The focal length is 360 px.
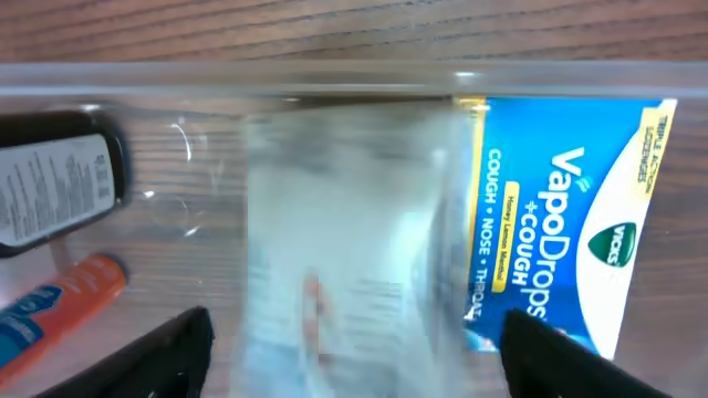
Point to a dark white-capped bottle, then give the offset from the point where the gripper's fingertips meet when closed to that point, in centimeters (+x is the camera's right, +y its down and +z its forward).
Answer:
(55, 176), offset (-12.0, -4.3, 5.0)

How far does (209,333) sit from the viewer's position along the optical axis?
0.096 meters

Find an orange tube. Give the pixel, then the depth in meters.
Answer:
(61,299), 0.169 meters

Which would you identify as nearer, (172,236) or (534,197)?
(534,197)

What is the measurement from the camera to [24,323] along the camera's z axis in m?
0.153

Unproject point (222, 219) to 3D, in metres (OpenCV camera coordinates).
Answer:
(-0.067, 0.012, 0.188)

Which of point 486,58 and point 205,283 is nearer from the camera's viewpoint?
point 486,58

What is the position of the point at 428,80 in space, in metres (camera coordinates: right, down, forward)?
(0.035, -0.053, 0.161)

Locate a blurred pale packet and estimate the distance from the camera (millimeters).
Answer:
[344, 221], 140 millimeters

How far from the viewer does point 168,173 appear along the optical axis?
182 millimetres

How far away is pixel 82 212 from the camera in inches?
6.28

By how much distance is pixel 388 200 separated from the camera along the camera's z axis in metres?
0.136

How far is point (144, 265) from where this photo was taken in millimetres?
200

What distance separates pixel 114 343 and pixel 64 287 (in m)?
0.063

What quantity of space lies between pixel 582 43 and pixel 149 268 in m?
0.242

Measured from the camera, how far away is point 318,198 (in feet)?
0.462

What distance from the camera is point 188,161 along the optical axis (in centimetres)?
18.0

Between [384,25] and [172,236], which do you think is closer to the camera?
[384,25]

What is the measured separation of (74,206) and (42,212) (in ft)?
0.046

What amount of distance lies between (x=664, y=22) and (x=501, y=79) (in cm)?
6.8
